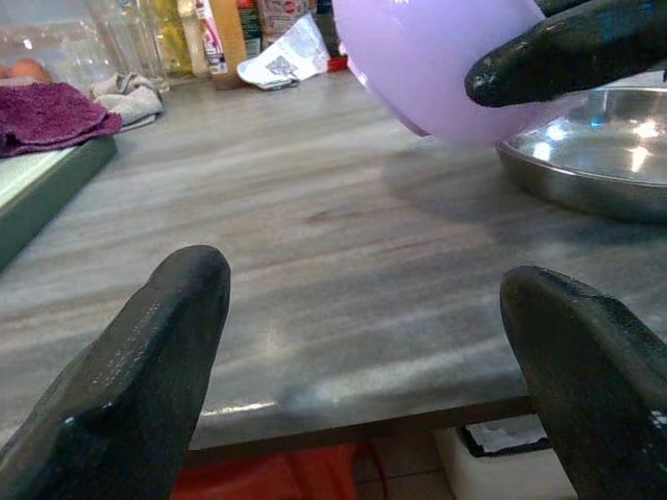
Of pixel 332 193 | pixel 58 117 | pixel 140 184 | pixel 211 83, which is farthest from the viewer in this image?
pixel 211 83

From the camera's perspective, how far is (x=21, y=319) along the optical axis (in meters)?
0.19

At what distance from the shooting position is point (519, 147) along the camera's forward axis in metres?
0.26

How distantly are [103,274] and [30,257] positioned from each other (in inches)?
2.33

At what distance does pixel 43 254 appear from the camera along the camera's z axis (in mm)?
239

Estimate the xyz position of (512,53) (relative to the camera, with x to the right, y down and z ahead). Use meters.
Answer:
(0.058, -0.065, 0.138)

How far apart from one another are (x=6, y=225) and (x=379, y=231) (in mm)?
212

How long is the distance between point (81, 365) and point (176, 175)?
28.4cm

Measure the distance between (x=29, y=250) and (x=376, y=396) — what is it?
0.733 ft

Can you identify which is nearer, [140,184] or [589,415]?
[589,415]

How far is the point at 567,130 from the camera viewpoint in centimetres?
27.3

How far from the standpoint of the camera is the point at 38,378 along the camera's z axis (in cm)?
16.0

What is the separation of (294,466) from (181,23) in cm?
60.3

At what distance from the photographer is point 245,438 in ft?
0.47

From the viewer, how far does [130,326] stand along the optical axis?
0.07 m

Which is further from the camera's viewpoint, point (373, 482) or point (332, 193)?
point (373, 482)

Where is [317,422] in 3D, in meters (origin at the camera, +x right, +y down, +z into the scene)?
(-0.007, 0.059, 0.143)

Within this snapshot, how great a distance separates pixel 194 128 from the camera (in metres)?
0.43

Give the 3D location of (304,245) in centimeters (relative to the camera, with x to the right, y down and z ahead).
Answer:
(-1.7, -0.3, 21.7)

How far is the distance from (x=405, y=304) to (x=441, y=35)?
0.338 feet

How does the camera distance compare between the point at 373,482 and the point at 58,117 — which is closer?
the point at 58,117

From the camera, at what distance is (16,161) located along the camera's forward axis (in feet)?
1.06

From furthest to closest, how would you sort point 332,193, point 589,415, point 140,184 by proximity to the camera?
1. point 140,184
2. point 332,193
3. point 589,415
